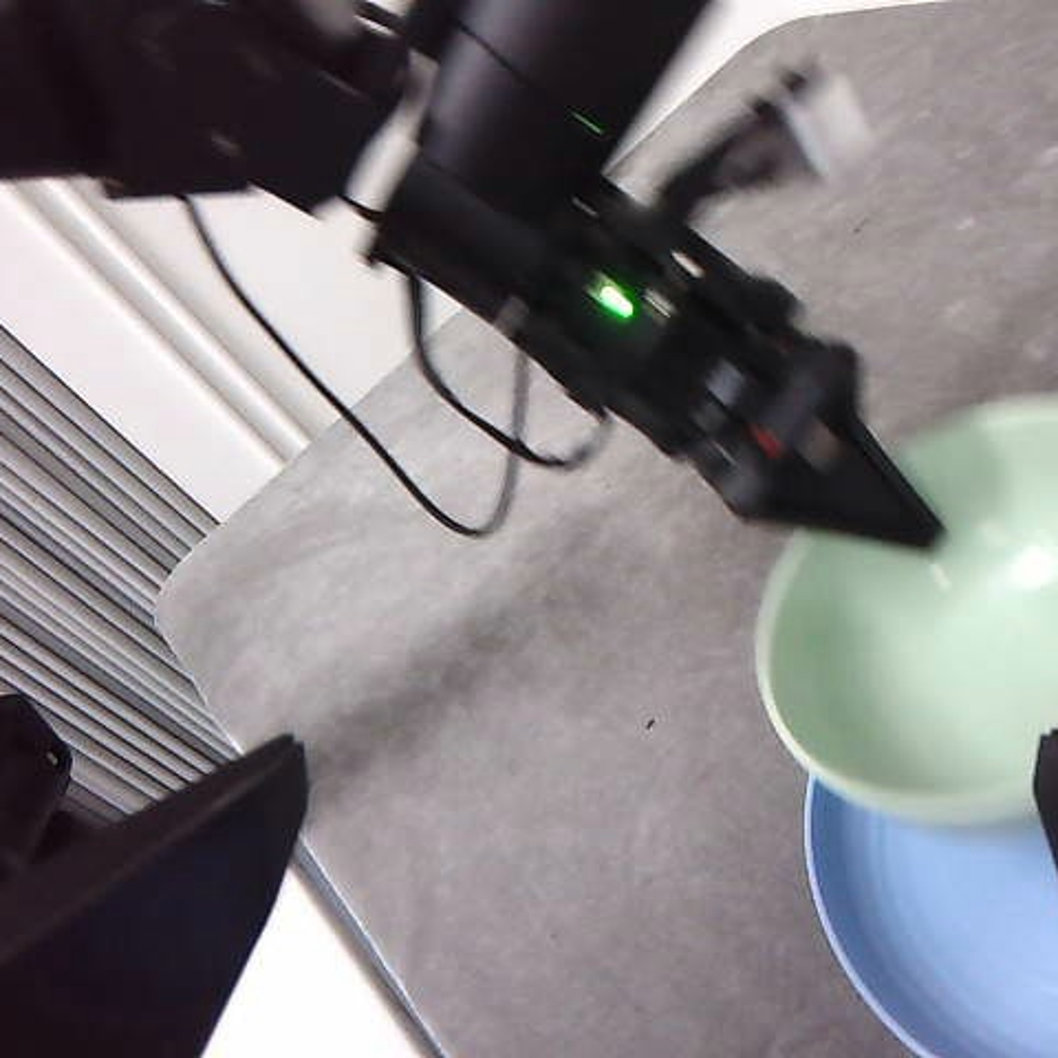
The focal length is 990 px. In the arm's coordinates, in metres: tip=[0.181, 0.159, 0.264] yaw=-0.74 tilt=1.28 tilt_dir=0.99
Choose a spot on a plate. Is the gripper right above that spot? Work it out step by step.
Plate: at (984, 948)
Spot straight below the gripper: below the image
Gap right in the image ~ -0.008 m
Gap up in the image ~ 0.084 m
Image right, in the arm's axes = (cos(yaw), sin(yaw)) = (cos(-0.74), sin(-0.74)) = (0.738, -0.674)
Image up, in the arm's axes = (-sin(yaw), cos(yaw)) = (0.674, 0.738)
Move = gap right * image right + gap up * image up = -0.008 * (0.738, -0.674) + 0.084 * (0.674, 0.738) = (0.051, 0.067) m
Target = tip + move = (0.181, 0.159) + (0.051, 0.067) = (0.232, 0.226) m
Length of the move = sqrt(0.051**2 + 0.067**2) = 0.084 m
Lined up (within 0.02 m)? 0.084 >= 0.02, so no
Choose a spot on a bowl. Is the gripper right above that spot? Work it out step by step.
Bowl: at (1003, 607)
Spot straight below the gripper: below the image
Gap right in the image ~ 0.037 m
Gap up in the image ~ 0.155 m
Image right, in the arm's axes = (cos(yaw), sin(yaw)) = (cos(-0.74), sin(-0.74)) = (0.738, -0.674)
Image up, in the arm's axes = (-sin(yaw), cos(yaw)) = (0.674, 0.738)
Move = gap right * image right + gap up * image up = 0.037 * (0.738, -0.674) + 0.155 * (0.674, 0.738) = (0.132, 0.089) m
Target = tip + move = (0.181, 0.159) + (0.132, 0.089) = (0.313, 0.248) m
Length of the move = sqrt(0.132**2 + 0.089**2) = 0.159 m
Lined up (within 0.02 m)? 0.159 >= 0.02, so no
